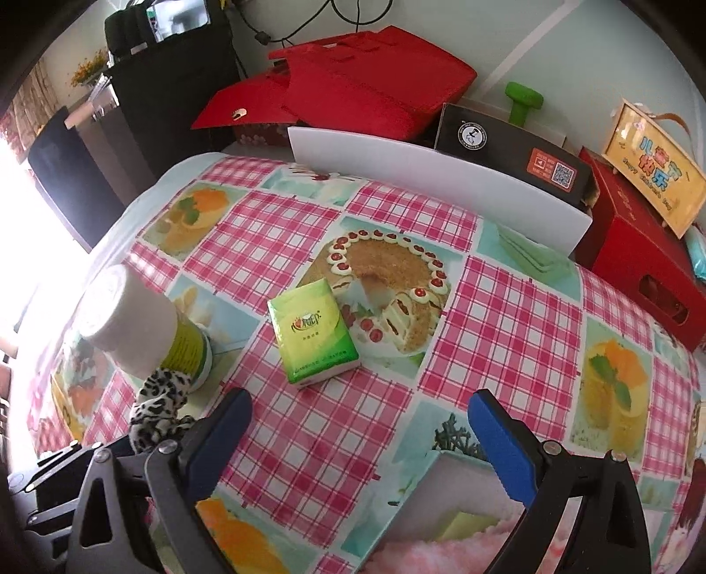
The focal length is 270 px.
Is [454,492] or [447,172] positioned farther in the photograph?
[447,172]

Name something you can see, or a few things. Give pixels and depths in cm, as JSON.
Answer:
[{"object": "green soft tissue pack", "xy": [316, 336], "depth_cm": 16.4}]

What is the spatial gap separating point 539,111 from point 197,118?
67.8 centimetres

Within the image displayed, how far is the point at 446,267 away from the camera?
20.7 cm

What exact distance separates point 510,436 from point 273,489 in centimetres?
14.2

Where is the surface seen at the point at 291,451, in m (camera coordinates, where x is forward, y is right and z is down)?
(0.152, -0.042, 0.088)

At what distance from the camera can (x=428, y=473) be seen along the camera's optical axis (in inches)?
5.32

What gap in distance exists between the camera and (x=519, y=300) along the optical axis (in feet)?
0.62

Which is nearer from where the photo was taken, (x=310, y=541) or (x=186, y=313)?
(x=310, y=541)

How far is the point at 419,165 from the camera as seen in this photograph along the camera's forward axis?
26.5 cm

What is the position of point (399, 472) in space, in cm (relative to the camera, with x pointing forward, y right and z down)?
(14.2, 2.5, 9.7)

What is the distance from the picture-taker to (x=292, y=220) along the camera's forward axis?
242 millimetres

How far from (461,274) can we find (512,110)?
0.41 metres

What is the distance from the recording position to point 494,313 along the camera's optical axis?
7.35 inches

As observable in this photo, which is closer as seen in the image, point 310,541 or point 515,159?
point 310,541

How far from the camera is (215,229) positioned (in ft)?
0.82

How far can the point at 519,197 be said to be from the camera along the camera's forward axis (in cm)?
22.9

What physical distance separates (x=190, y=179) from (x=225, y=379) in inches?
12.31
